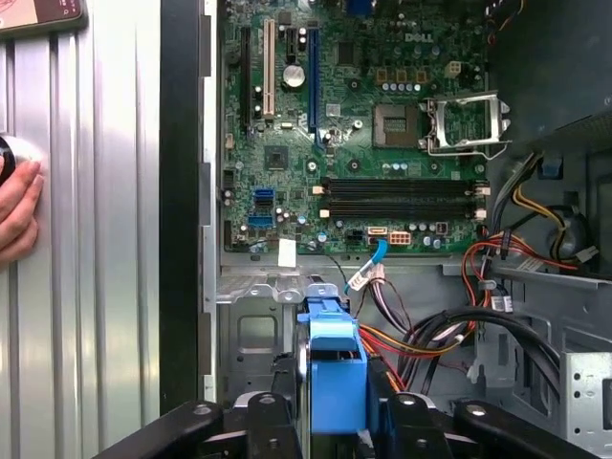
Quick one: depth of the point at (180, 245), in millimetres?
185

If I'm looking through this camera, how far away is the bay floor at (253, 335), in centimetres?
35.8

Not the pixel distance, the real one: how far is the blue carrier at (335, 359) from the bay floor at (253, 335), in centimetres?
23.1

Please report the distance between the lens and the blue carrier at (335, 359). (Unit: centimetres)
14.0

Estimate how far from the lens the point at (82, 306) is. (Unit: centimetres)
35.0

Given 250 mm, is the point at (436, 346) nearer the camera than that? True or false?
false

